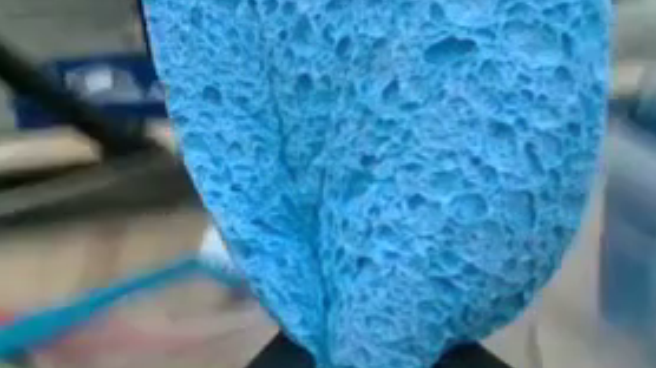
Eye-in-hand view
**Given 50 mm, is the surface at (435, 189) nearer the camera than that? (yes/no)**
No.

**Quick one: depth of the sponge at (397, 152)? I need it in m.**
0.091 m.

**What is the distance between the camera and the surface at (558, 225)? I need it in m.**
0.094 m.

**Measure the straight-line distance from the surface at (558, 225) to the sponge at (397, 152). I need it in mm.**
22 mm.

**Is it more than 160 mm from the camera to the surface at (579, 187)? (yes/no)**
No.

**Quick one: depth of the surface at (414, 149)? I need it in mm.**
91 mm.

